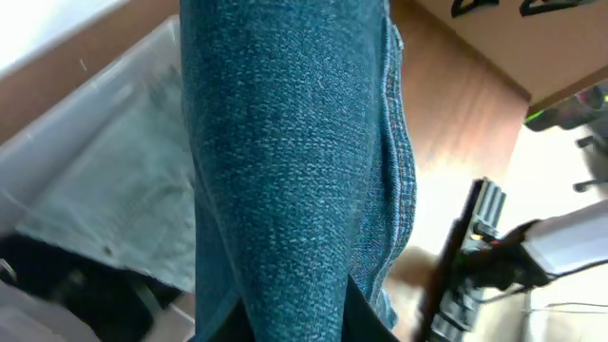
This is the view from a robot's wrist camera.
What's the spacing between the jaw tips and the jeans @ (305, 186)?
About 1.5 in straight-line.
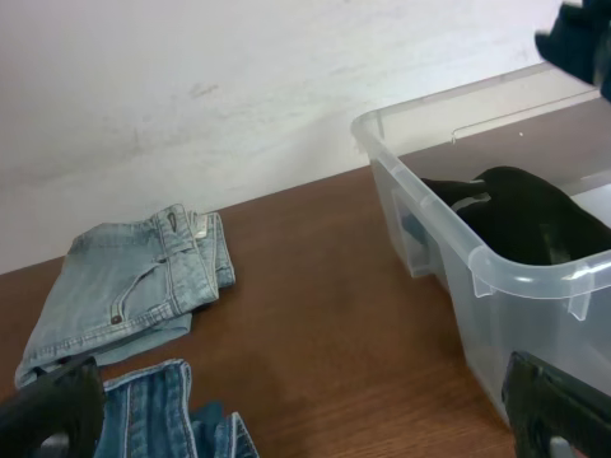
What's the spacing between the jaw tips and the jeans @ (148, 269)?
About 16.4 in straight-line.
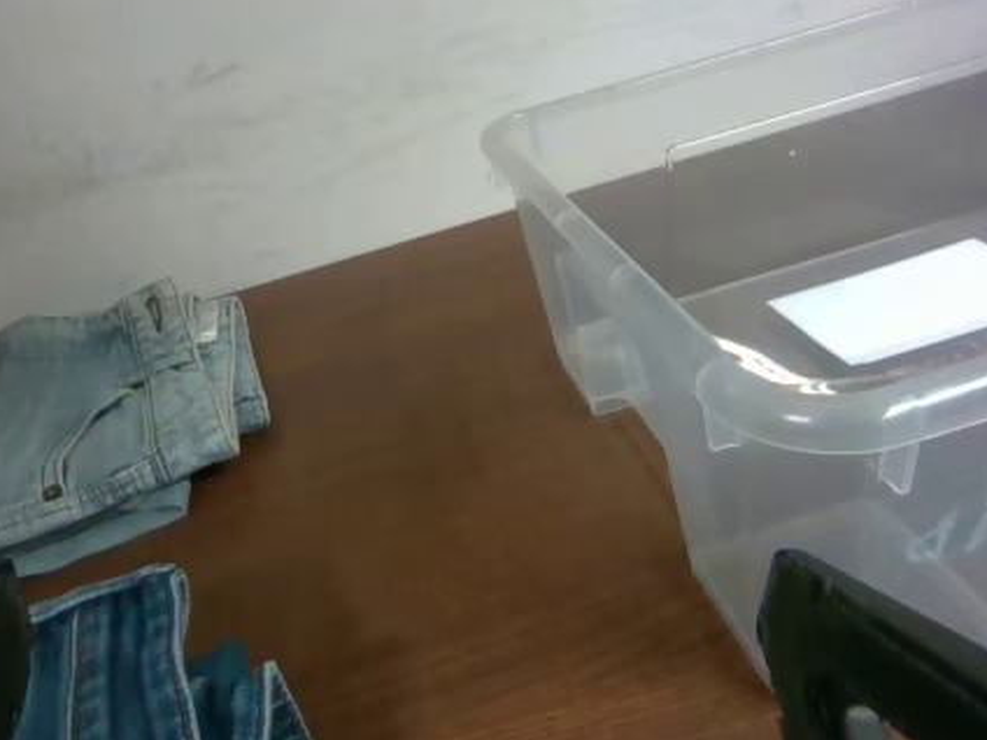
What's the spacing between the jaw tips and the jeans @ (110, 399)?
About 16.4 in straight-line.
